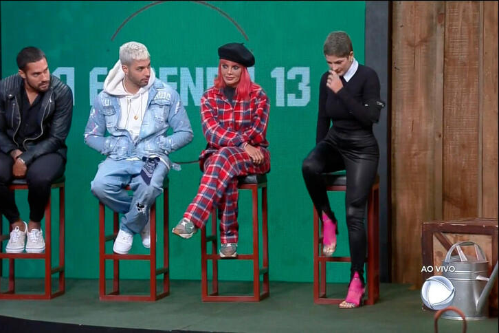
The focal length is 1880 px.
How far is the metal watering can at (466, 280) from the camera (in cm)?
907.8
